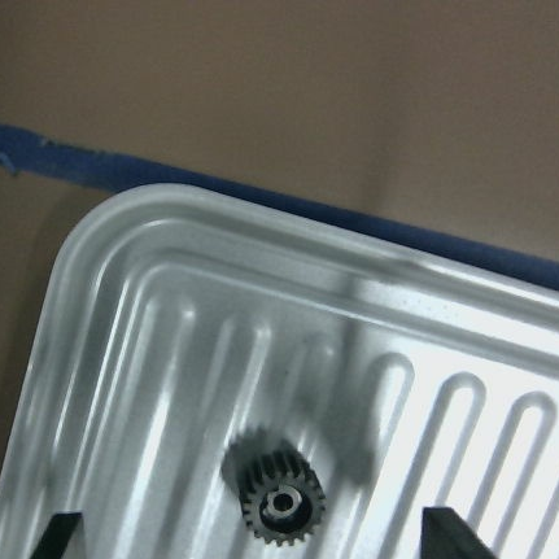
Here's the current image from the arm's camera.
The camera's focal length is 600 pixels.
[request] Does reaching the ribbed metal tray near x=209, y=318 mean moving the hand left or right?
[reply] left
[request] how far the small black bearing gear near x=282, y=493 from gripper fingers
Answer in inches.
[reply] 0.7 inches
